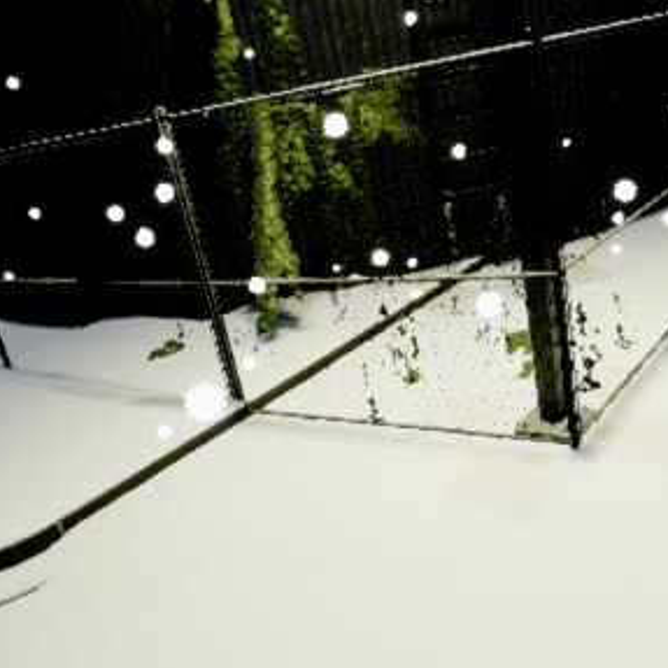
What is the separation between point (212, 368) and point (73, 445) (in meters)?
1.96

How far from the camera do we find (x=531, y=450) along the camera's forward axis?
5.97 meters

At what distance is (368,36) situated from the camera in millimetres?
10295

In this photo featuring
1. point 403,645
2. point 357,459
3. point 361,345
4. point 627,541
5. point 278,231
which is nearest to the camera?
point 403,645

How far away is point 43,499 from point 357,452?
2817mm

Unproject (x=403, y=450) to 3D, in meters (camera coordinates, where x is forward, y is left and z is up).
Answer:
(6.44, -0.62, -1.02)

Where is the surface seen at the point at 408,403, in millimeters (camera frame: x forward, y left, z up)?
(7320, -751, -699)

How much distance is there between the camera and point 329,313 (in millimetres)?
10286

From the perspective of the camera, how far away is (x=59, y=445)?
7.78m

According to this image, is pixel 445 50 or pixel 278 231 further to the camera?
pixel 445 50

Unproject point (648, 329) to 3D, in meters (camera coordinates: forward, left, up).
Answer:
(7.83, -3.37, 0.04)

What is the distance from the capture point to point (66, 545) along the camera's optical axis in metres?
6.18

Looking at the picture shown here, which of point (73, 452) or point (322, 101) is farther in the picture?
point (322, 101)

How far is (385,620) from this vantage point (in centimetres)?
463

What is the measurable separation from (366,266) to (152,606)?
688 centimetres

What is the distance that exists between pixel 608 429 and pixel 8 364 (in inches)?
333

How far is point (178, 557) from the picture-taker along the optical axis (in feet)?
18.8

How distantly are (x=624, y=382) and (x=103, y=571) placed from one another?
15.3 feet

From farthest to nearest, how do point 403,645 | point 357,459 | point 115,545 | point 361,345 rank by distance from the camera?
point 361,345 → point 357,459 → point 115,545 → point 403,645

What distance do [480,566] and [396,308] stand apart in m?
5.22

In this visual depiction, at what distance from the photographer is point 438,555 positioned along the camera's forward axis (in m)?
5.04

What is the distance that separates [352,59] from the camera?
10.4m

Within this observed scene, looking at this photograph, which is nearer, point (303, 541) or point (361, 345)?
point (303, 541)
